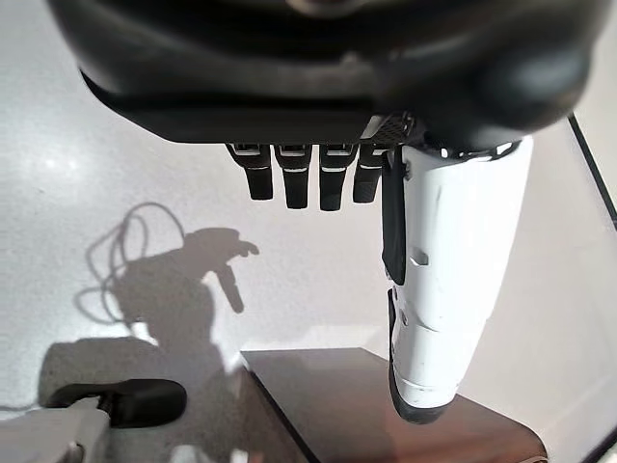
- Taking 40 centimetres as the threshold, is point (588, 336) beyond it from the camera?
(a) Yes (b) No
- a
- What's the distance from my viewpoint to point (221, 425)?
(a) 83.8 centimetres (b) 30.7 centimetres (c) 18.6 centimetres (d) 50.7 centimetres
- d
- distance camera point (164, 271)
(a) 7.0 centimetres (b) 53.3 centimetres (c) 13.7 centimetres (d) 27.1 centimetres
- b
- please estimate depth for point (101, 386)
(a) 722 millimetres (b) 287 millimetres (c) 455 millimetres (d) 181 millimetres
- c
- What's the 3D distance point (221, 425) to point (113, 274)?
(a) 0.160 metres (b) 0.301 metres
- b
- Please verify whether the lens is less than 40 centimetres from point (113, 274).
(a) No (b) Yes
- a
